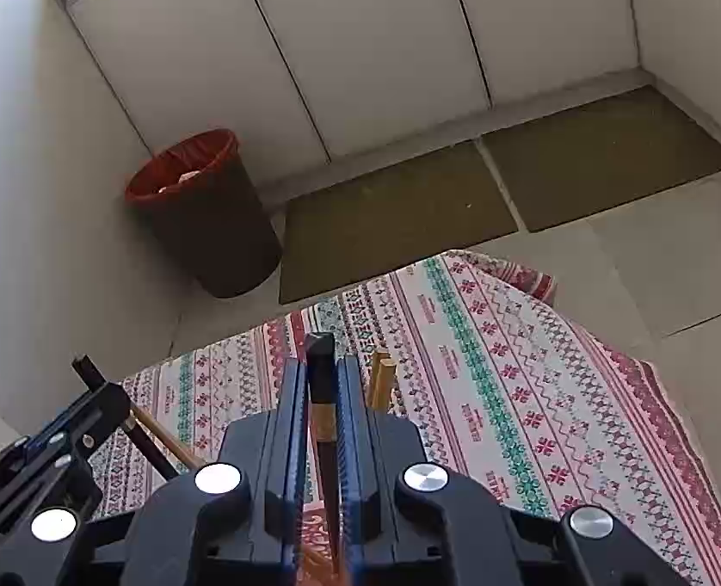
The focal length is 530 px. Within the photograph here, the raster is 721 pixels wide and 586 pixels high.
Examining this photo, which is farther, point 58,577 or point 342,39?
point 342,39

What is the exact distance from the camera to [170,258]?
1.177 metres

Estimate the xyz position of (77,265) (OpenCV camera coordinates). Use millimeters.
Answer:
(-497, -41, 843)

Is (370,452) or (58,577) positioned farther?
(370,452)

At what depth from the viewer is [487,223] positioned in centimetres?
101.7

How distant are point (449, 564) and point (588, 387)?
1.309 ft

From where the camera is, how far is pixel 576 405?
41.1 centimetres

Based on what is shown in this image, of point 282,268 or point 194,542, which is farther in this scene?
point 282,268

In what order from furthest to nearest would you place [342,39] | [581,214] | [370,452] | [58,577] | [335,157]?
[335,157] > [342,39] > [581,214] > [370,452] > [58,577]

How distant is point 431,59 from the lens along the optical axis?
1066mm

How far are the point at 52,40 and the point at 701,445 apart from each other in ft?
4.322

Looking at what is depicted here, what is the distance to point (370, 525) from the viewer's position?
76 millimetres

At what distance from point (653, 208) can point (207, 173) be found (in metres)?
0.839

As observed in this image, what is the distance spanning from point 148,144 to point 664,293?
1136mm

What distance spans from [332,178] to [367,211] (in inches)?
6.10

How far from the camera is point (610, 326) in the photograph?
0.748m

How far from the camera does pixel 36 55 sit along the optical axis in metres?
0.809

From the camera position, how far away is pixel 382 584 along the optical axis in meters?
0.071

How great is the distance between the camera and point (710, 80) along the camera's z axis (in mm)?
789

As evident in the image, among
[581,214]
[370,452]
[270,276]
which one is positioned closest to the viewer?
[370,452]

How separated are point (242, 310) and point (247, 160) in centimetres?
37.3

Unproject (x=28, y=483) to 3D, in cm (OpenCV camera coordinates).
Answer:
(-11.0, 6.8, 14.7)

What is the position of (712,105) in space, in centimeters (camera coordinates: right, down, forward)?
(69.6, -34.3, 81.9)
